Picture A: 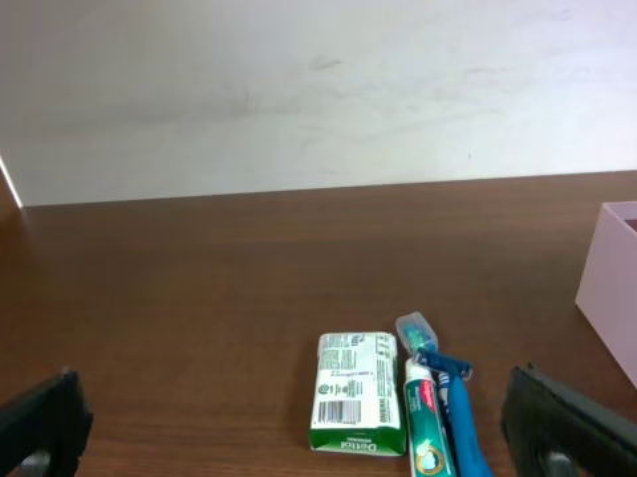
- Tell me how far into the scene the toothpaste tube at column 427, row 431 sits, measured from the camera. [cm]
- Approx. 25.5 cm.
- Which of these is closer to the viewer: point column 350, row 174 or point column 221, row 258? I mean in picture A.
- Point column 221, row 258.
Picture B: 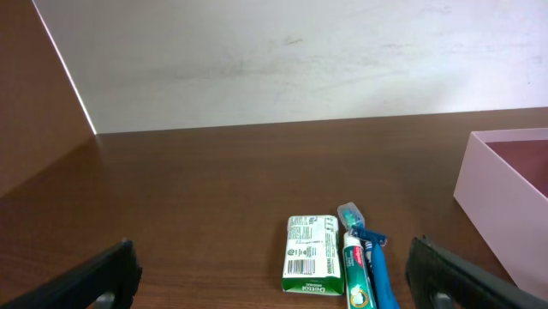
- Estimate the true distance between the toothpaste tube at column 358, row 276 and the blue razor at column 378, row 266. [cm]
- Approx. 2.2 cm.
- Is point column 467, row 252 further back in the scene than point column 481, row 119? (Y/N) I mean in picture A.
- N.
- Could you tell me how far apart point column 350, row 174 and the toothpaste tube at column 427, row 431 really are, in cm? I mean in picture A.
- Approx. 41.5 cm.
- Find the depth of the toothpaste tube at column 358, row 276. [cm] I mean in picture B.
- Approx. 25.3 cm.
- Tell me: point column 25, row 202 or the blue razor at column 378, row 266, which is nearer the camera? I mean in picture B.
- The blue razor at column 378, row 266.
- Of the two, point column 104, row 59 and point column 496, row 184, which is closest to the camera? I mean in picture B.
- Point column 496, row 184.
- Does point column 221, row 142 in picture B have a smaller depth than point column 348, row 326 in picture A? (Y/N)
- N.
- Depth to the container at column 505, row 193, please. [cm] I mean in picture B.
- Approx. 25.7 cm.
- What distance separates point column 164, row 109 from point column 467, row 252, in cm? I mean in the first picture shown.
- Approx. 43.3 cm.
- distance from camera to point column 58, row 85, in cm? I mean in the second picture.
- Approx. 60.0 cm.
